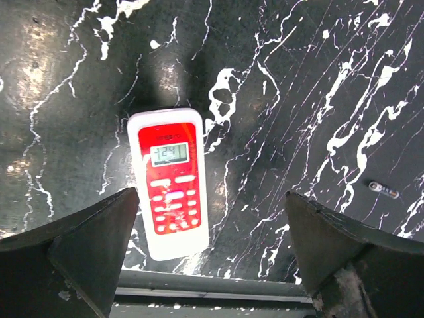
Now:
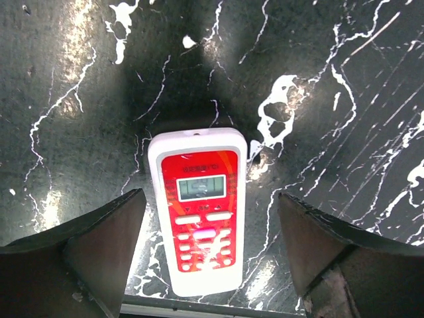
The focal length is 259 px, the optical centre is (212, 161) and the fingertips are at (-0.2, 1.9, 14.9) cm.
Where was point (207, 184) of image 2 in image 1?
[174, 151]
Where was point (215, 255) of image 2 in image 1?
[184, 216]
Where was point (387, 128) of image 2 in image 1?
[304, 108]
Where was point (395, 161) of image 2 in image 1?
[315, 134]
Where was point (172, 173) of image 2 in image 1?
[147, 142]
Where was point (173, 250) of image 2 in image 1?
[150, 212]
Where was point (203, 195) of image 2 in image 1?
[171, 160]
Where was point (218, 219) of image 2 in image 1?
[184, 181]
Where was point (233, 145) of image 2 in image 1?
[192, 119]
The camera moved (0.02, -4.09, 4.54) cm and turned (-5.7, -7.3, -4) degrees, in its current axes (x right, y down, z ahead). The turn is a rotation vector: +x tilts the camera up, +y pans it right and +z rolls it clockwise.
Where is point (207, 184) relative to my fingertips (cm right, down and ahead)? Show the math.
Match in image 1: (174, 151)
Lens distortion: small
Without the rotation = (174, 151) rotated by (5.7, 7.3, 4) degrees = (209, 124)
Shift in y = 124 − 184 = -60 px
Pixels from centre = 124 − 161 = -37 px
Depth = (focal length × move down − pixels from centre × move ahead) / shift = (259 × (-4.09) − (-37) × 4.54) / (-60) = (-1059.31 − (-167.98)) / (-60) = -891.33 / (-60) = 14.9 cm
Right of the camera = (x − centre x) × depth / focal length = (207 − 212) × 14.9 / 259 = -0.3 cm
Down from the camera = (y − centre y) × depth / focal length = (184 − 161) × 14.9 / 259 = 1.3 cm
Offset = (right, down, depth) − fingertips = (-0.3, 1.3, 14.9) − (-0.2, 1.9, 14.9) = (-0.1, -0.6, 0.0) cm
Is that point where the fingertips would close? yes
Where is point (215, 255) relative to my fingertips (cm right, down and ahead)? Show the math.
Match in image 1: (184, 216)
Lens distortion: small
Without the rotation = (184, 216) rotated by (5.7, 7.3, 4) degrees = (214, 188)
Shift in y = 188 − 255 = -67 px
Pixels from centre = 188 − 161 = 27 px
Depth = (focal length × move down − pixels from centre × move ahead) / shift = (259 × (-4.09) − 27 × 4.54) / (-67) = (-1059.31 − 122.58) / (-67) = -1181.89 / (-67) = 17.6 cm
Right of the camera = (x − centre x) × depth / focal length = (215 − 212) × 17.6 / 259 = 0.2 cm
Down from the camera = (y − centre y) × depth / focal length = (255 − 161) × 17.6 / 259 = 6.4 cm
Offset = (right, down, depth) − fingertips = (0.2, 6.4, 17.6) − (-0.2, 1.9, 14.9) = (0.4, 4.5, 2.7) cm
Is that point where the fingertips would close? no
